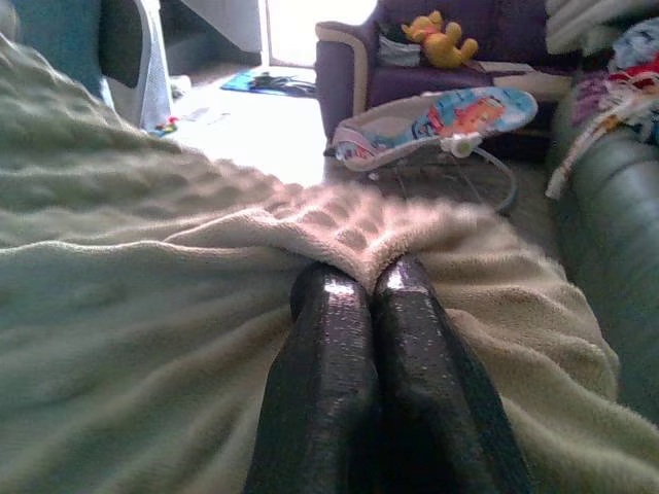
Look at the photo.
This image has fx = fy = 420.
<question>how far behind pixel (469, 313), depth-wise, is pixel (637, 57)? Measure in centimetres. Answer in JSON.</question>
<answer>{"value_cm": 100.1}</answer>
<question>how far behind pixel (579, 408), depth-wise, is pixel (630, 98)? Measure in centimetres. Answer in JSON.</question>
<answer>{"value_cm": 92.4}</answer>
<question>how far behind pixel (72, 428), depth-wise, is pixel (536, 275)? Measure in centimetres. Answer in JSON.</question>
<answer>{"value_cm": 4.2}</answer>
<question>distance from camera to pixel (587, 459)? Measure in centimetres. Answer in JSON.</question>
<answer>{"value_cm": 7.1}</answer>
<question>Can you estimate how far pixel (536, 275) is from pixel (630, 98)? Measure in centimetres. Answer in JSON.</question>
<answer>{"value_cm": 116.4}</answer>
